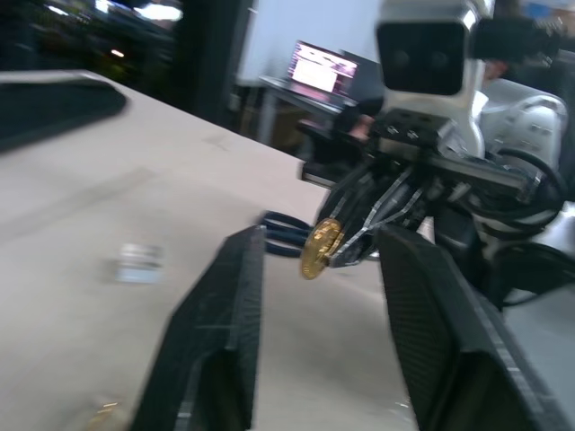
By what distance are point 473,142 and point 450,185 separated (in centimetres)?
3.0

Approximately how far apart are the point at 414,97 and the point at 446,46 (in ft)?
0.108

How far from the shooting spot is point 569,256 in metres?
0.307

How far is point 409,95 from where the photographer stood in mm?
182

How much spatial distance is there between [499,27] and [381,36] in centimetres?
4.8

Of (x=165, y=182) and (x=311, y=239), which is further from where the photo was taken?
(x=165, y=182)

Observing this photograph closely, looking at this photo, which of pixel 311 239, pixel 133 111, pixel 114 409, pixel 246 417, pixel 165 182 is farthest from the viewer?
pixel 133 111

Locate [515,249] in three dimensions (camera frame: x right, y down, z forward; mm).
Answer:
(209, 29, 322)

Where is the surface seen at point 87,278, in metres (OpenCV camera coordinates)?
(-0.159, 0.049, 0.278)

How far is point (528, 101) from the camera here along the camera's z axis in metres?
0.233

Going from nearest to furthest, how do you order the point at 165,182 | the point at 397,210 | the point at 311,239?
the point at 311,239 → the point at 397,210 → the point at 165,182

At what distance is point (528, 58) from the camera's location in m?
0.144

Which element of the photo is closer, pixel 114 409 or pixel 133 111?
pixel 114 409

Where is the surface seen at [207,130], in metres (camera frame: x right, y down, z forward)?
(-0.149, -0.162, 0.660)

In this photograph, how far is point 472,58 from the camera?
156mm

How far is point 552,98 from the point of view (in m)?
0.237

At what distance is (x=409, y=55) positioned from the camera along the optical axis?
16.3 centimetres

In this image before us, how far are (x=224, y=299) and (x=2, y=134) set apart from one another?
44.7 centimetres

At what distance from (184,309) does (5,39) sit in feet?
3.756

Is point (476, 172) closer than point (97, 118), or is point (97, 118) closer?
point (476, 172)

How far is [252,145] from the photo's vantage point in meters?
0.665

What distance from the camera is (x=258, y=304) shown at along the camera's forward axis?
78 mm
